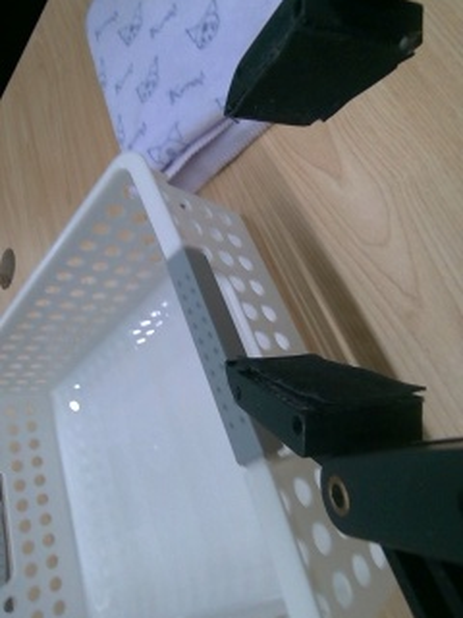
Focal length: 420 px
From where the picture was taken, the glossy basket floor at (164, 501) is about 276 millimeters away.
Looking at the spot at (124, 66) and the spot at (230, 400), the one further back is the spot at (124, 66).
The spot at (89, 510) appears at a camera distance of 333 millimeters.
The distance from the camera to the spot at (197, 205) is 210 millimeters.
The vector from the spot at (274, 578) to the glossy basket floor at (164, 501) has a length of 88 millimeters.
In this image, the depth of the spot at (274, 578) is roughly 218 millimeters.
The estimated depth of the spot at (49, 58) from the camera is 452 millimeters.
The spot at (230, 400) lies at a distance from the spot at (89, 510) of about 267 millimeters.
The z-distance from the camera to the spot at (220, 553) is 243 millimeters.
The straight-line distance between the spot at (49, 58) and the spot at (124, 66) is 230 millimeters.
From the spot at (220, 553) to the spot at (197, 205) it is 192 millimeters.
